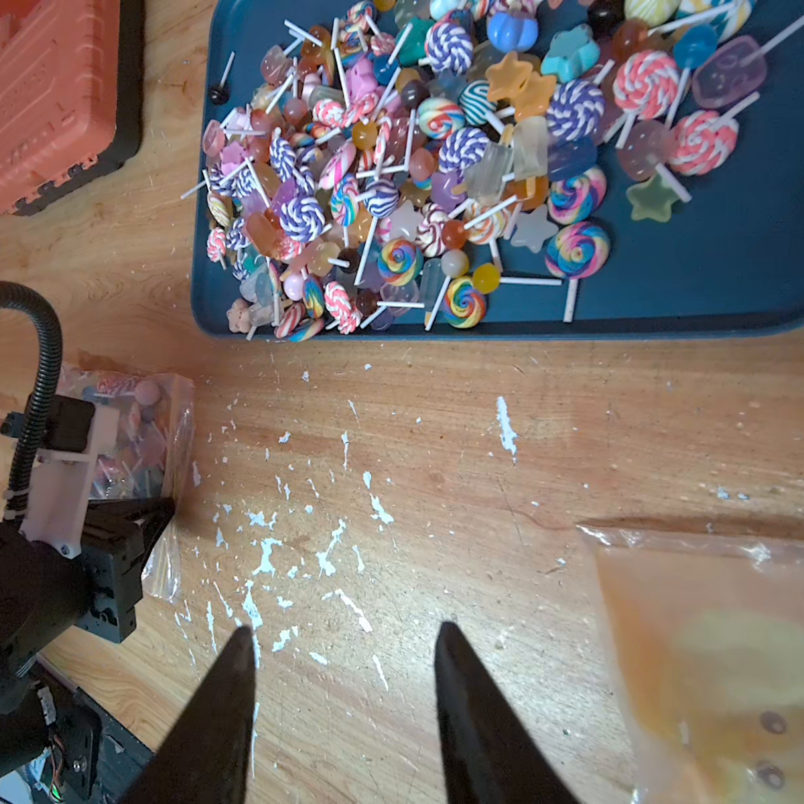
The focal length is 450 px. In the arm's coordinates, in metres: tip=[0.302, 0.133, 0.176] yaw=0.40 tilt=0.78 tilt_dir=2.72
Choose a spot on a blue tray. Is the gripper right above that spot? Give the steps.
Blue tray: at (747, 266)
Going straight down, the gripper lands at: (528, 523)
Gap right in the picture ≈ 0.089 m
Gap up in the picture ≈ 0.107 m
Picture right, in the arm's axes = (cos(yaw), sin(yaw)) = (cos(0.40), sin(0.40)) = (0.921, 0.389)
Picture up, in the arm's axes = (-sin(yaw), cos(yaw)) = (-0.389, 0.921)
Move = gap right × picture right + gap up × picture up = 0.089 × (0.921, 0.389) + 0.107 × (-0.389, 0.921) = (0.040, 0.133) m
New position = tip + move = (0.302, 0.133) + (0.040, 0.133) = (0.342, 0.266) m
Length of the move = √(0.040² + 0.133²) = 0.139 m
Lined up (within 0.02 m)? 0.139 ≥ 0.02, so no
